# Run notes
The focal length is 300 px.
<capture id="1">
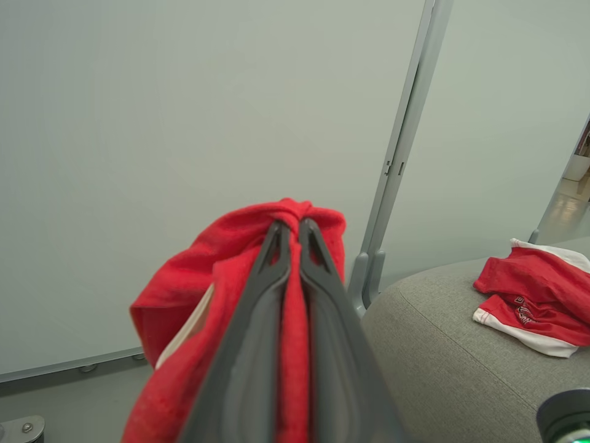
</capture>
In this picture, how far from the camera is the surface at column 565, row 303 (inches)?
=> Approx. 16.3 inches
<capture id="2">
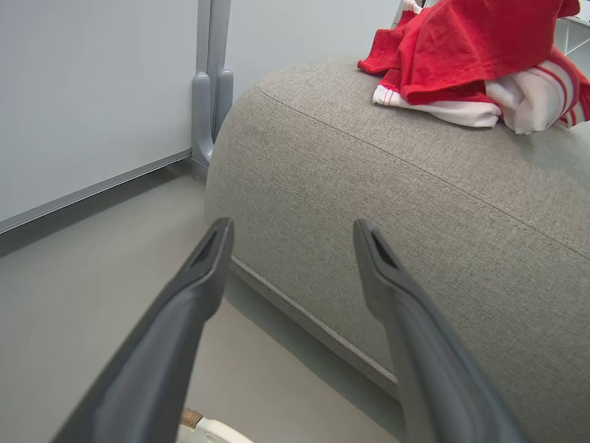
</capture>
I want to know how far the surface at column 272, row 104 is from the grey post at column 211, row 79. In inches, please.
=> Approx. 13.8 inches
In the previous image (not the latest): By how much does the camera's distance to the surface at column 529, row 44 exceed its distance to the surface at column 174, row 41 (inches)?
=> Approx. 15.2 inches
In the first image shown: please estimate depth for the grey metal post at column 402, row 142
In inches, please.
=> Approx. 29.3 inches
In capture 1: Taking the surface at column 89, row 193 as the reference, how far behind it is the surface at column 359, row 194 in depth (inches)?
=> Approx. 11.5 inches
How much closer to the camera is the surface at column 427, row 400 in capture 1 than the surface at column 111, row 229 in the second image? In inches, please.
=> 3.2 inches
